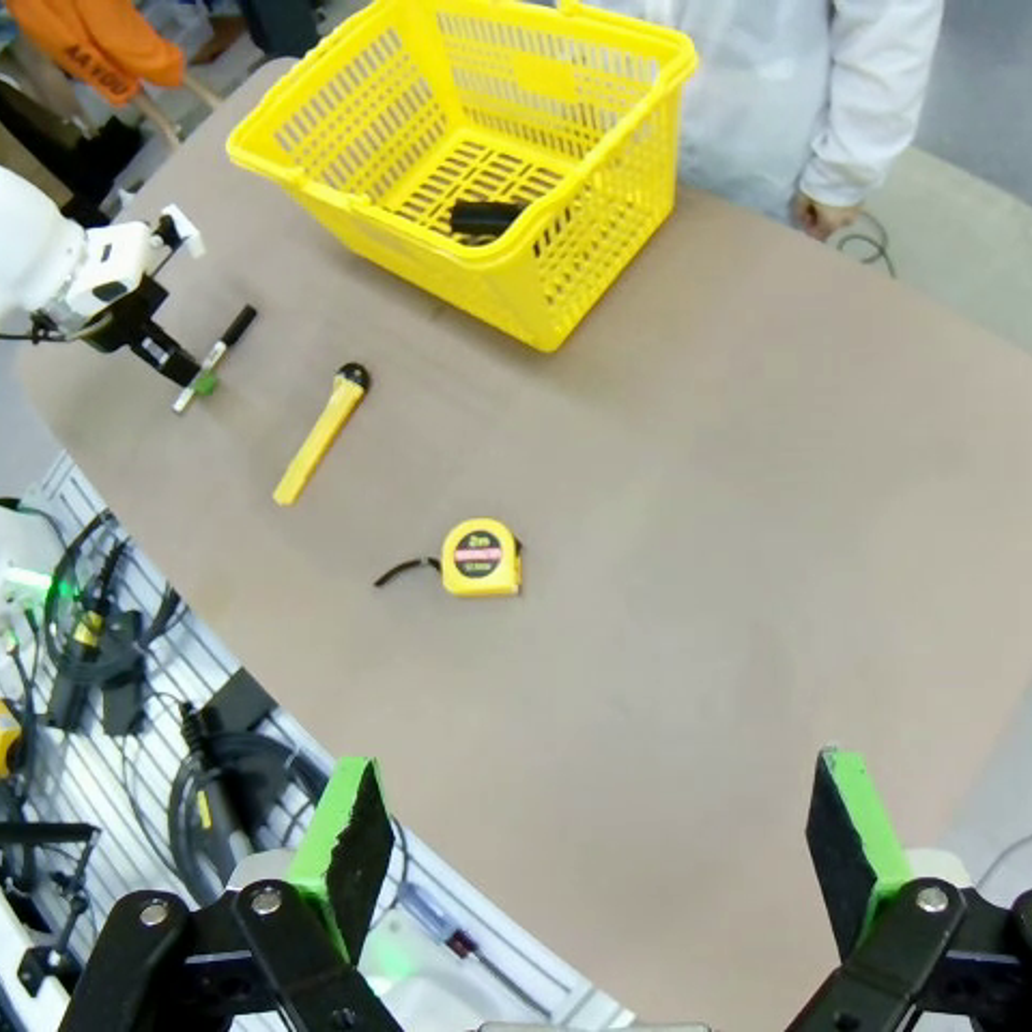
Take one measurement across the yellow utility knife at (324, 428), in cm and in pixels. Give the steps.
Physical size ≈ 14.3 cm
Edge pixels: (282, 503), (361, 365)
Size in the image = √((361 − 282)² + (503 − 365)²) = 159 px
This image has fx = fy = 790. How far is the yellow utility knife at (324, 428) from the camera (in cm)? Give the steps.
Depth = focal length × physical size / size in the image = 790 × 14.3 / 159 = 71.1 cm
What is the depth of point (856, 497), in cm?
56.5
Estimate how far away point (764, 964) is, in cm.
47.6
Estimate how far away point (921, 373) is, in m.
0.58
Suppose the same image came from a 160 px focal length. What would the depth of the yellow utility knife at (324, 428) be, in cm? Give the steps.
Depth = focal length × physical size / size in the image = 160 × 14.3 / 159 = 14.4 cm
